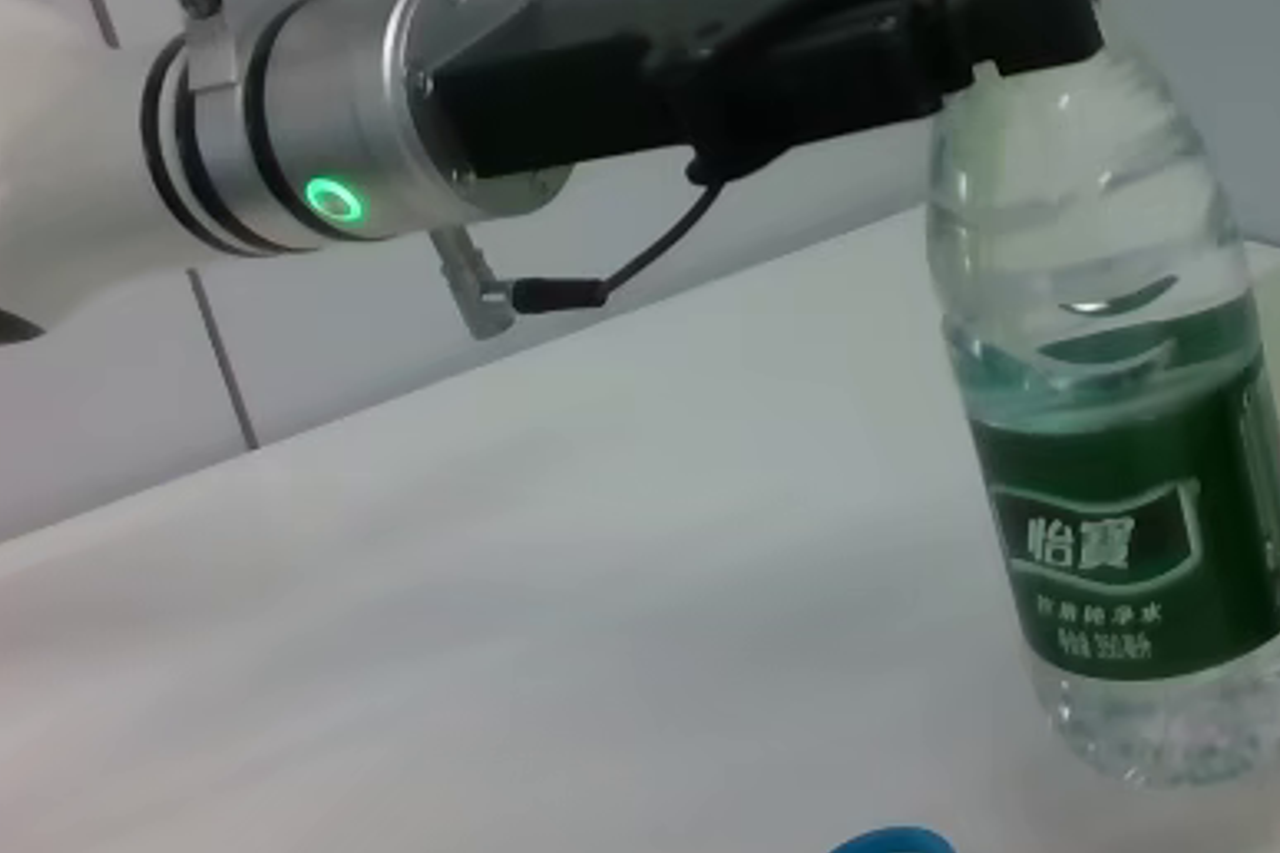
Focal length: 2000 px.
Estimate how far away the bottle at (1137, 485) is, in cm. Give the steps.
Actual span ≈ 14.7 cm
Edge pixels: (1044, 71), (1205, 783)
Apparent span = √((1205 − 1044)² + (783 − 71)²) = 730 px
Depth = focal length × actual span / apparent span = 2000 × 14.7 / 730 = 40.3 cm
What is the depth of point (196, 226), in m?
0.47
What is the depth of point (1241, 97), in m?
0.80
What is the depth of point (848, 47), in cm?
37.5
